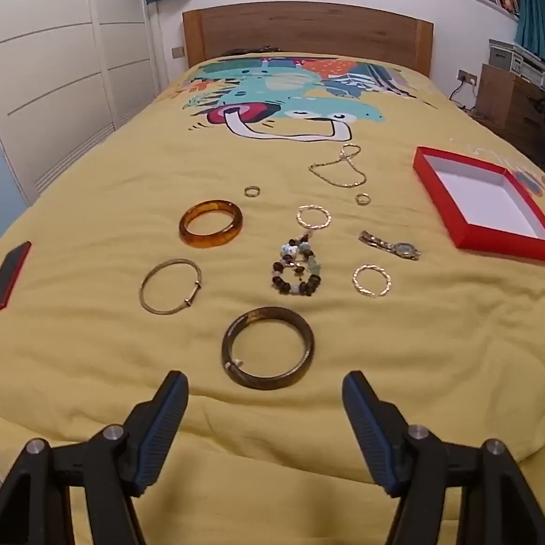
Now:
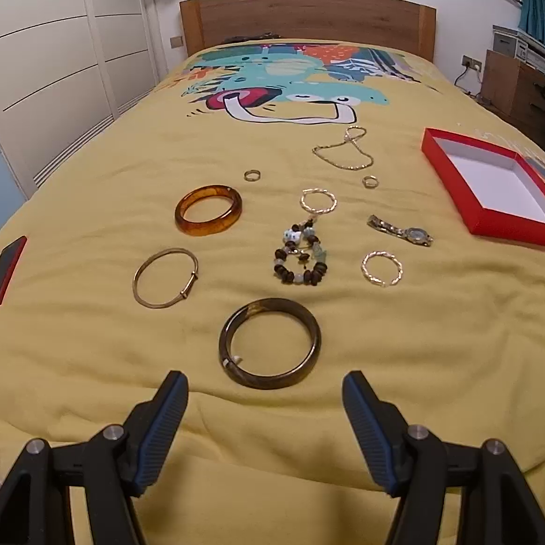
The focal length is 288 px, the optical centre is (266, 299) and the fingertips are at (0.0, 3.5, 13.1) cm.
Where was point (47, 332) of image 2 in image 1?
[55, 335]
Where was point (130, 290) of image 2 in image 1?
[136, 297]
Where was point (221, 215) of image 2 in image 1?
[223, 229]
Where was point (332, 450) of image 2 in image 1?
[326, 448]
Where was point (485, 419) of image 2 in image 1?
[466, 417]
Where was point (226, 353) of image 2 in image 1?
[228, 356]
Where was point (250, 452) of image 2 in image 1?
[251, 452]
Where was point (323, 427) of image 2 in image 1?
[317, 425]
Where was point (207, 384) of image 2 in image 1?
[209, 385]
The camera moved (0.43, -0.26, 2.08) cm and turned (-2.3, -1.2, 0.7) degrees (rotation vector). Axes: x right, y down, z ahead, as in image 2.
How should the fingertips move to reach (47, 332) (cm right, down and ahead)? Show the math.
In image 1: (55, 335)
Lens distortion: too large to triangulate
Depth by eye ≈ 23.3 cm
Right of the camera ≈ -22.6 cm
Down from the camera ≈ 3.4 cm
From the fingertips = (right, down, depth) − fingertips = (-22.6, 3.4, 23.3) − (0.0, 3.5, 13.1) = (-22.6, -0.1, 10.2) cm
Would the fingertips close on that exact spot? no
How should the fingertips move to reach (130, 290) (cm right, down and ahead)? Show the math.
In image 1: (136, 297)
Lens distortion: too large to triangulate
Depth by eye ≈ 25.5 cm
Right of the camera ≈ -13.1 cm
Down from the camera ≈ -0.9 cm
From the fingertips = (right, down, depth) − fingertips = (-13.1, -0.9, 25.5) − (0.0, 3.5, 13.1) = (-13.1, -4.4, 12.4) cm
Would the fingertips close on that exact spot? no
